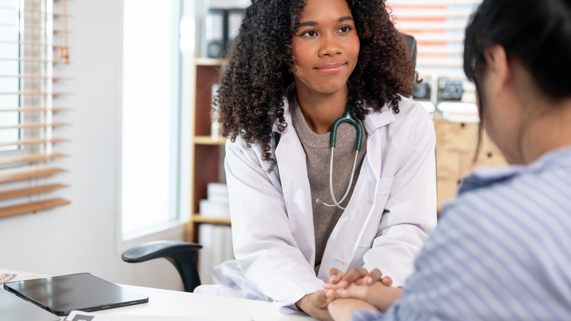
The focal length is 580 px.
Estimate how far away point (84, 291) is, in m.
1.295
